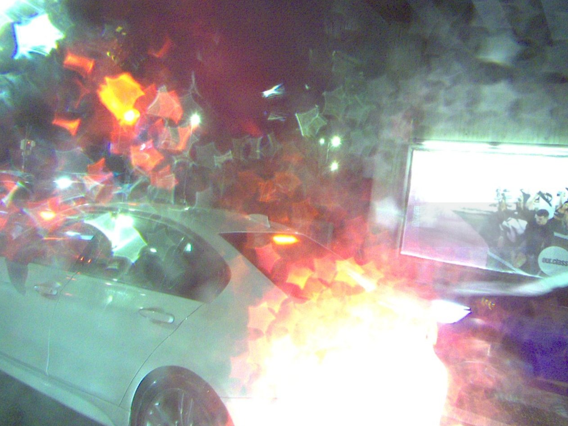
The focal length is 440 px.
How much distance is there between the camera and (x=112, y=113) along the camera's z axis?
58407 mm

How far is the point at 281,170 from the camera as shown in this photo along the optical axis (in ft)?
222

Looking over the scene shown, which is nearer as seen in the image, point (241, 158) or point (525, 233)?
point (525, 233)

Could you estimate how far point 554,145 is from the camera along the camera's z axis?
9.01 meters

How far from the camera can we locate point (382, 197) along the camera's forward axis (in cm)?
1131

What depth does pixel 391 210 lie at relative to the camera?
36.6 feet

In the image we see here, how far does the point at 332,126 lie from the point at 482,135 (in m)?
26.4

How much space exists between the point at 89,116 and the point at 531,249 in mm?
41837

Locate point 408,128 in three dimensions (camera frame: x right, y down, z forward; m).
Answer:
(3.06, -2.01, 11.01)

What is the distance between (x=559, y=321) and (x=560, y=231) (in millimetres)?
6106

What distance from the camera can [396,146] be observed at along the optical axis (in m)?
11.2

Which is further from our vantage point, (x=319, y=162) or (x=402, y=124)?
(x=319, y=162)

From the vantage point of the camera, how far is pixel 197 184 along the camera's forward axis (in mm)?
70999

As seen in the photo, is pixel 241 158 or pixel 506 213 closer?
pixel 506 213

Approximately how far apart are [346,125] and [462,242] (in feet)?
91.4

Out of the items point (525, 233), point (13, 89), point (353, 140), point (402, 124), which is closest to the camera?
point (525, 233)

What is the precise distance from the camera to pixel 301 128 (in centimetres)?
3709

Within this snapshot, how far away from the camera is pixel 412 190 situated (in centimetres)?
1083

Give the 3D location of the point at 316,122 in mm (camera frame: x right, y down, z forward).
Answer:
(2801, -7534, 38416)

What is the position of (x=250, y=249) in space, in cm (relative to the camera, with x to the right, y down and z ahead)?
(-21, 22, 274)

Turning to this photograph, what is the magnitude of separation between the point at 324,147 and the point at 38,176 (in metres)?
32.2

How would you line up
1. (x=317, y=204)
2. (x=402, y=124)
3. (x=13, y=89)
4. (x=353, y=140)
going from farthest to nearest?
(x=353, y=140) → (x=13, y=89) → (x=317, y=204) → (x=402, y=124)

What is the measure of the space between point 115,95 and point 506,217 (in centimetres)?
6222
